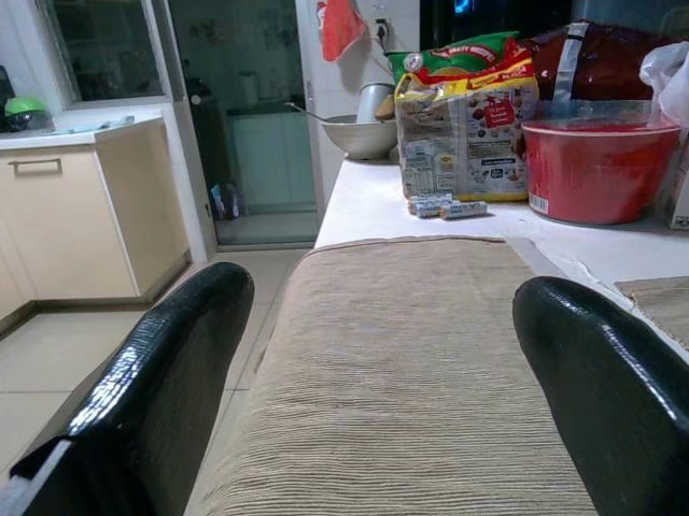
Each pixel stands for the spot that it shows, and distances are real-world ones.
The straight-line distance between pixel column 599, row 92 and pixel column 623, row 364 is 0.46 meters.
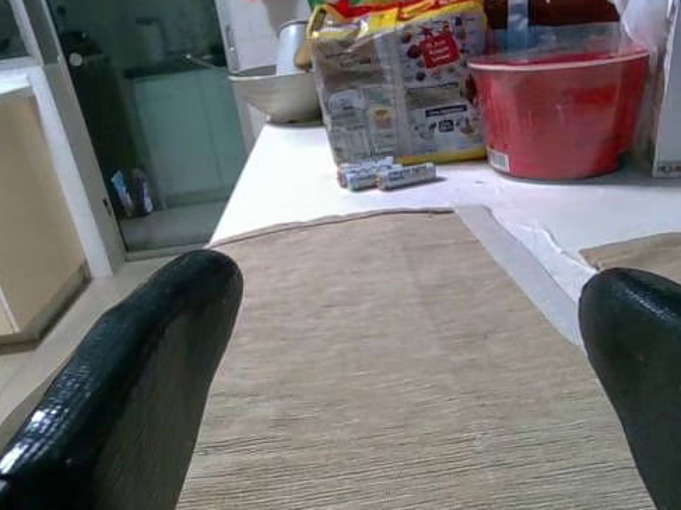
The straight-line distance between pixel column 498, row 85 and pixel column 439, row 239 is 0.13 meters.
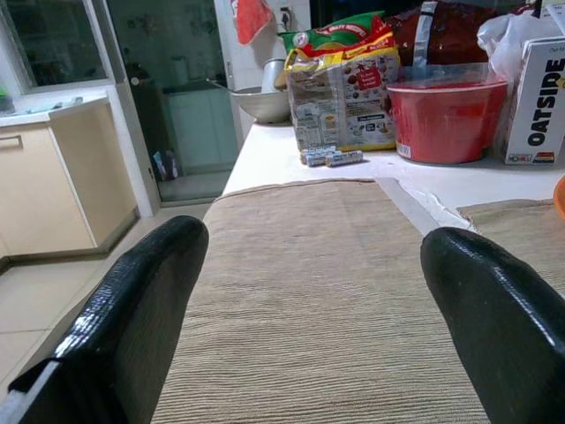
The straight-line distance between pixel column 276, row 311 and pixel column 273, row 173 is 0.25 meters.
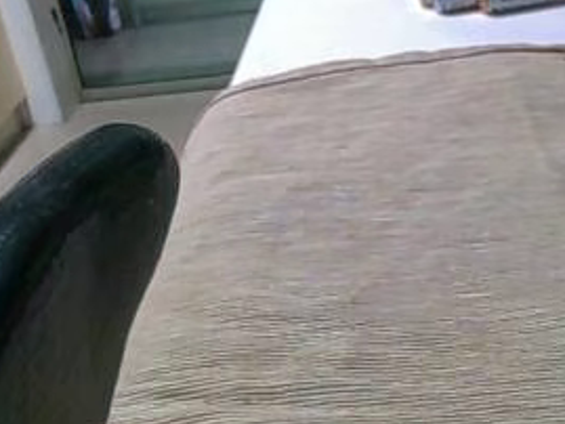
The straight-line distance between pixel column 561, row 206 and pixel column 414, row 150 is 0.06 meters.
